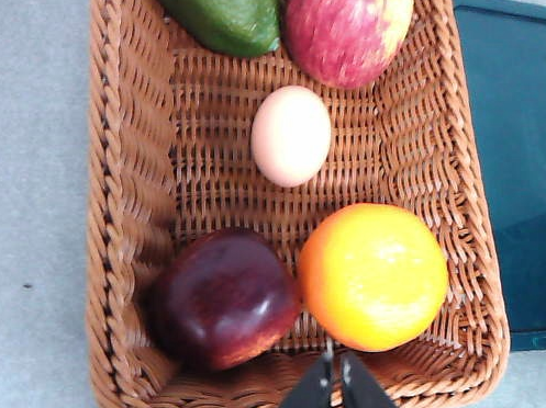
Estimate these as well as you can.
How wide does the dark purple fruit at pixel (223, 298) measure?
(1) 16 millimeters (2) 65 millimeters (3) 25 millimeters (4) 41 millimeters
(2) 65 millimeters
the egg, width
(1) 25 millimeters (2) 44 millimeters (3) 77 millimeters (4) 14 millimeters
(2) 44 millimeters
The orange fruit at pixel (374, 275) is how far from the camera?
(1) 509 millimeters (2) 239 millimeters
(2) 239 millimeters
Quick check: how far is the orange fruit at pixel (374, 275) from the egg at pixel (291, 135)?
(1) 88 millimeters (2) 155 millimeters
(1) 88 millimeters
